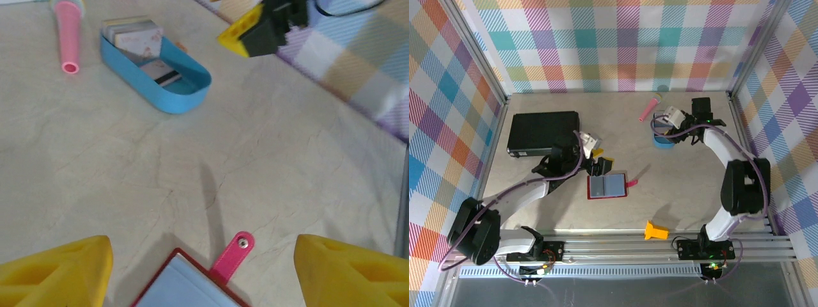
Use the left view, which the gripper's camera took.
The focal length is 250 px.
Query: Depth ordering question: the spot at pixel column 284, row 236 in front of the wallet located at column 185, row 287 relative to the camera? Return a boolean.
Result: false
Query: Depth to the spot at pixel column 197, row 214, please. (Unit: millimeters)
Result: 293 millimeters
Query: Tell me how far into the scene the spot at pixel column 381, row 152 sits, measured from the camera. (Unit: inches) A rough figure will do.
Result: 20 inches
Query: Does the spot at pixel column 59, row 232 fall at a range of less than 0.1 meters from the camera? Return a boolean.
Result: false
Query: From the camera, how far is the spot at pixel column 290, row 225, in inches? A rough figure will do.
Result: 13 inches
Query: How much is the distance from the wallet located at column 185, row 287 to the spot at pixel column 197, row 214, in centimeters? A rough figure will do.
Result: 8 centimeters
